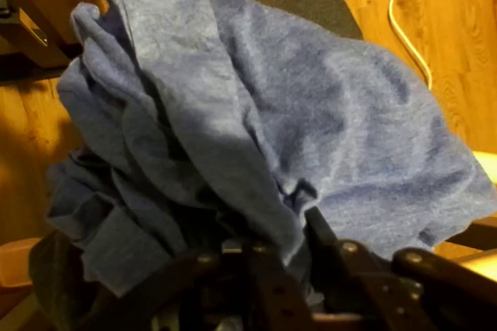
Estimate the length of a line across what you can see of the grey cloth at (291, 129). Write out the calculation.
True span ~ 19.6 cm
Edge pixels: (73, 152), (441, 114)
Span in the image = sqrt((441 - 73)**2 + (152 - 114)**2) = 370 px
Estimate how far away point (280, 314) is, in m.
0.088
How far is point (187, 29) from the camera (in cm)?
17.1
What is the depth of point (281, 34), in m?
0.176
